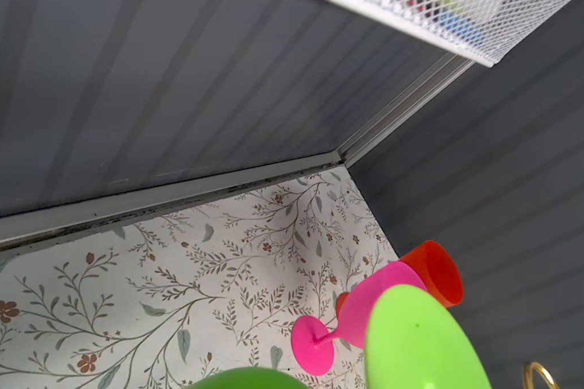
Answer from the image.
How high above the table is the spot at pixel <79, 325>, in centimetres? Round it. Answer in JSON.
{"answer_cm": 0}
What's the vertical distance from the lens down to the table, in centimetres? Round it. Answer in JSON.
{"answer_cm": 38}
